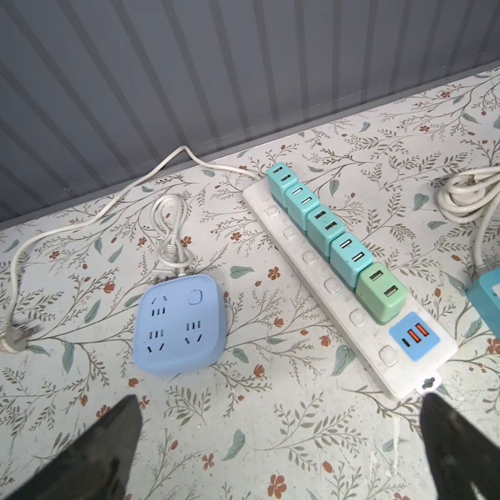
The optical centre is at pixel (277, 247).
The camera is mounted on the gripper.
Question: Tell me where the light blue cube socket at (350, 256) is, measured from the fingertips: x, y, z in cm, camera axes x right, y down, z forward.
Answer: (6.9, -4.5, 17.7)

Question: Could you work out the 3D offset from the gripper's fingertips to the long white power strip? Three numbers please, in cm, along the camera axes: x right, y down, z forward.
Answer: (11.1, 5.5, 15.9)

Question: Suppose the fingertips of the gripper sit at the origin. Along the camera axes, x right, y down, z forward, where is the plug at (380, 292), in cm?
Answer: (8.9, -1.6, 15.3)

